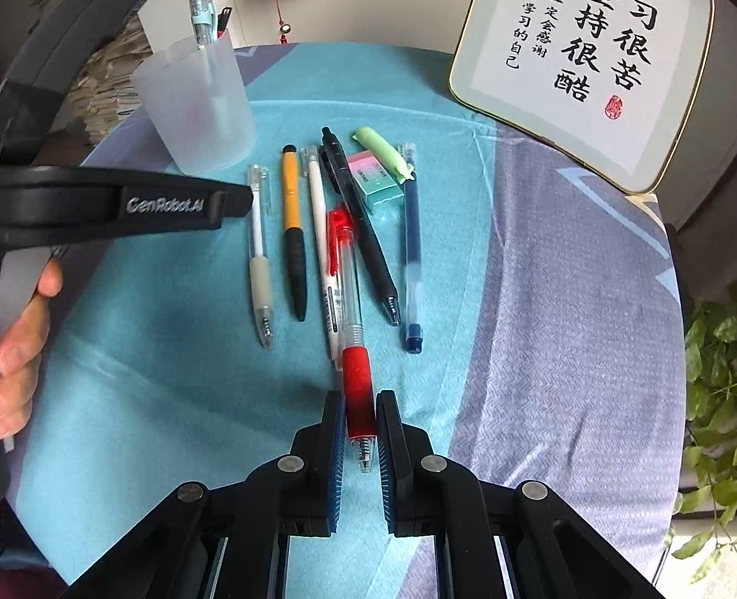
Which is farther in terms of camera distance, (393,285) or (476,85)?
(476,85)

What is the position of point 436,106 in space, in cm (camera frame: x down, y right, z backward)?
(-16.3, 5.8, -24.1)

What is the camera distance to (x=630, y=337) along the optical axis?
14.4 cm

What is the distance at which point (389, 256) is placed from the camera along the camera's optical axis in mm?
171

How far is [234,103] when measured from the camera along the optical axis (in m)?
0.184

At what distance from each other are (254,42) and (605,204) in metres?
0.748

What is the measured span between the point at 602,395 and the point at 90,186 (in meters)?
0.215

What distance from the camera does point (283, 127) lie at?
0.770 feet

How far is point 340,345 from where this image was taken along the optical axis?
145mm

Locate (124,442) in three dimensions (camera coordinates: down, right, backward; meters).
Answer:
(0.073, -0.128, -0.126)

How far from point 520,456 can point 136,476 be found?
185 millimetres

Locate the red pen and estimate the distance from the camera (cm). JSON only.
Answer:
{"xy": [349, 292], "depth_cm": 15.8}

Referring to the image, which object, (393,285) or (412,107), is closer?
(393,285)

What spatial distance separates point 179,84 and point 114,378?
0.584ft

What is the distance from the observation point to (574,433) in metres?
0.124

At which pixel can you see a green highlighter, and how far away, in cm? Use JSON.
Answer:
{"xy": [381, 155], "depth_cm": 19.3}

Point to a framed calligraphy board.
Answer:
(583, 57)

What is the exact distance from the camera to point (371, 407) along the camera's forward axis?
4.79 inches

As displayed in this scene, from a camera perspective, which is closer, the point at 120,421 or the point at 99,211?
the point at 99,211

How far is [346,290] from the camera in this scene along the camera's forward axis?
6.23 inches
